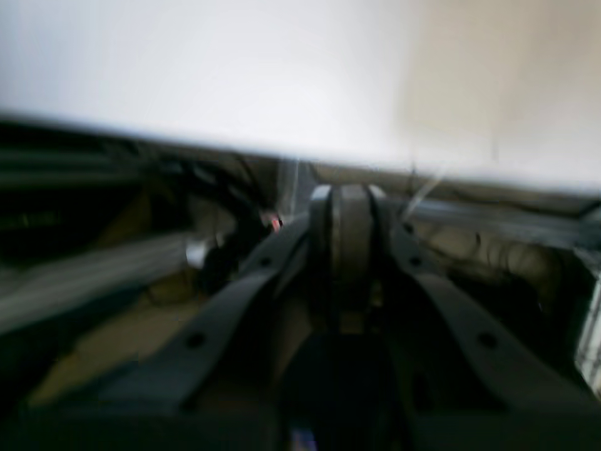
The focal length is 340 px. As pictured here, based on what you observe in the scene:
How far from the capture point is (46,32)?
10.42 inches

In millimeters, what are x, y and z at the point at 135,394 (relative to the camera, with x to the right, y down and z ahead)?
(-24, 25, 54)

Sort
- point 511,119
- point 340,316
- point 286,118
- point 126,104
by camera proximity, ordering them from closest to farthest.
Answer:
point 340,316 → point 511,119 → point 286,118 → point 126,104

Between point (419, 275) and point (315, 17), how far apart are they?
147mm

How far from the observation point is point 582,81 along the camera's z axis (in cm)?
12.0

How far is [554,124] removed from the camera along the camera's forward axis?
0.126m

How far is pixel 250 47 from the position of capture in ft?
0.617

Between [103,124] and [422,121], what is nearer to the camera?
[422,121]

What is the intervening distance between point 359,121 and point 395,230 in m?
0.088

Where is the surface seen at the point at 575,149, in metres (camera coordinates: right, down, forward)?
(0.111, -0.031, 0.124)

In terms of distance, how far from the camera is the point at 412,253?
0.085 metres

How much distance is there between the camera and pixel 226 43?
19.5cm

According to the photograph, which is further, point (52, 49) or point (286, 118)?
point (52, 49)

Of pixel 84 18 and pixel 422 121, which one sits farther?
pixel 84 18

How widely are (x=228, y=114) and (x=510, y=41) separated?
0.478 ft

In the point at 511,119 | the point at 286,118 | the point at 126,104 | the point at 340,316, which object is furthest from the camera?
the point at 126,104

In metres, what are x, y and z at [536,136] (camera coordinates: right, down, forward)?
(0.098, -0.037, 0.130)

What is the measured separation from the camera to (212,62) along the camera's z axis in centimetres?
20.1

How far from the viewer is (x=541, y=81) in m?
0.127

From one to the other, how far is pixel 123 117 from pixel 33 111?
0.099 meters

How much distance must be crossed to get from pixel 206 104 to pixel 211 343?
0.175 meters

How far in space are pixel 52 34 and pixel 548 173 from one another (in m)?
0.325

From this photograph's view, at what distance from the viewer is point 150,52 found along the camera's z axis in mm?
222
